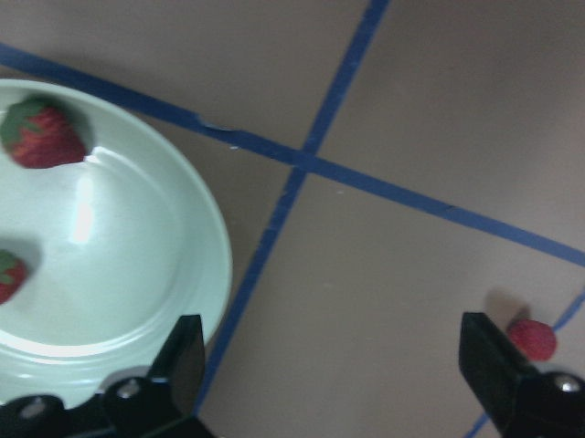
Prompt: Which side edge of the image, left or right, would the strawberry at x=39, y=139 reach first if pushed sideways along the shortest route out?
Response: Left

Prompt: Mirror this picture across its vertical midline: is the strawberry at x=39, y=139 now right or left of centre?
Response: Right

